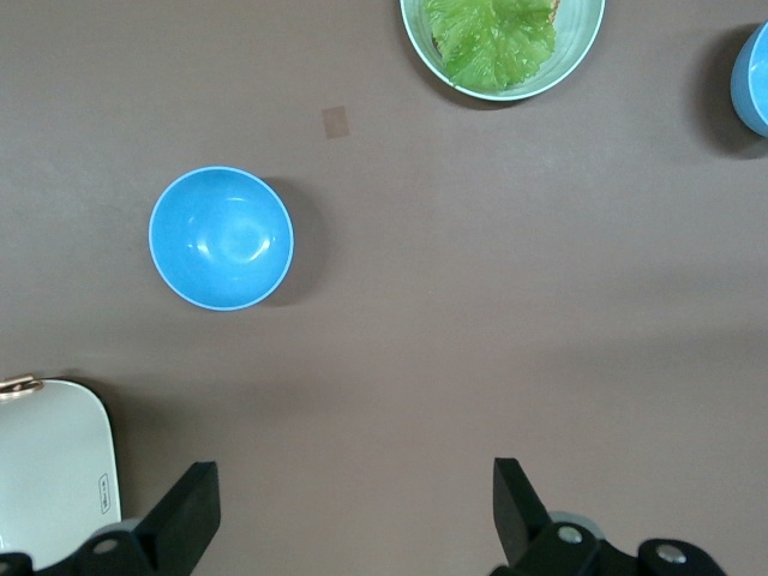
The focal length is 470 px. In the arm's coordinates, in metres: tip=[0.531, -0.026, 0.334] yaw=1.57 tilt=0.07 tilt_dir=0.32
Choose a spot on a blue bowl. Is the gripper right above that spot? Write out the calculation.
Blue bowl: pixel (220, 225)
Spot straight below the gripper: (370, 301)
Error right in the picture ≈ -0.152 m
Error up in the picture ≈ 0.086 m
Picture right, in the arm's axes = (cos(yaw), sin(yaw)) = (cos(1.57), sin(1.57)) = (0.001, 1.000)
Picture up, in the arm's axes = (-sin(yaw), cos(yaw)) = (-1.000, 0.001)
Move = error right × picture right + error up × picture up = -0.152 × (0.001, 1.000) + 0.086 × (-1.000, 0.001) = (-0.086, -0.152) m
Goal = tip + move = (0.531, -0.026) + (-0.086, -0.152) = (0.445, -0.178) m
Distance to move = √((-0.086)² + (-0.152)²) = 0.175 m
Lined up (within 0.02 m)? 0.175 ≥ 0.02, so no
